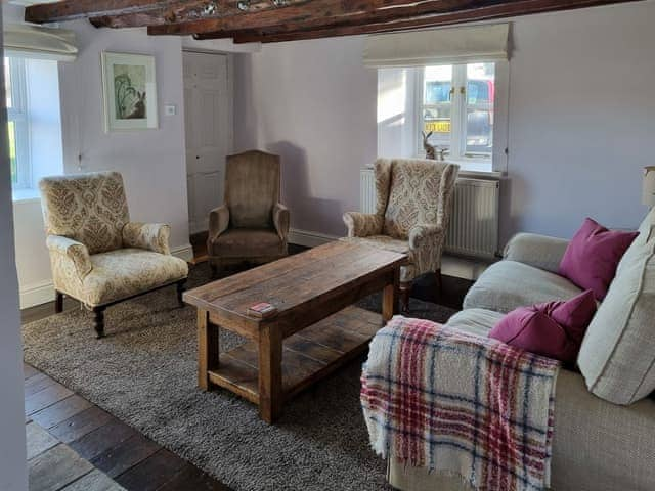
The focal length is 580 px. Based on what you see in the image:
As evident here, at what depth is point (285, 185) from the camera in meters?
5.99

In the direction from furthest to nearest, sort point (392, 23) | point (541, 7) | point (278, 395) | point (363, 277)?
point (392, 23) → point (541, 7) → point (363, 277) → point (278, 395)

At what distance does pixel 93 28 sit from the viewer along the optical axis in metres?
4.27

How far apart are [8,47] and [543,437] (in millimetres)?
3779

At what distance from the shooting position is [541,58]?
4.14m

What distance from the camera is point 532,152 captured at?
432 centimetres

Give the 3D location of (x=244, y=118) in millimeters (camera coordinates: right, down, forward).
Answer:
(-874, -1335, 6094)

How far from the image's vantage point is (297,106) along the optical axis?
18.5ft

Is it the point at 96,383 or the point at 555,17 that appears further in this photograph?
the point at 555,17

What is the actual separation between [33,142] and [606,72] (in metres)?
4.10

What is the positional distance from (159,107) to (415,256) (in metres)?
2.47

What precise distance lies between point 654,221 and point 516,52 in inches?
88.2

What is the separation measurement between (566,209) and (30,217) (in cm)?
386

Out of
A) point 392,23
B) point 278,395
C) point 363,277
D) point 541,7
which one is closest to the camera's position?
point 278,395

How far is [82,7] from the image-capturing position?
3611 mm

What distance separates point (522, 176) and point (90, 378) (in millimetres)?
3267

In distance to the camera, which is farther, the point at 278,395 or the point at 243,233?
the point at 243,233

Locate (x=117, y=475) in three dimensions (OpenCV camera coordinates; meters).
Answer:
(-0.83, 0.90, 2.29)

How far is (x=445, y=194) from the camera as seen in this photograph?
14.2ft

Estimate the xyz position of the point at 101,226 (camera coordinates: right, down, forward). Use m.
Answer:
(-1.58, -0.13, 4.08)

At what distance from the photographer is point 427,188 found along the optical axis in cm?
449

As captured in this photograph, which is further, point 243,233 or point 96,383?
point 243,233

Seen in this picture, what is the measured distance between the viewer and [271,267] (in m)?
3.29
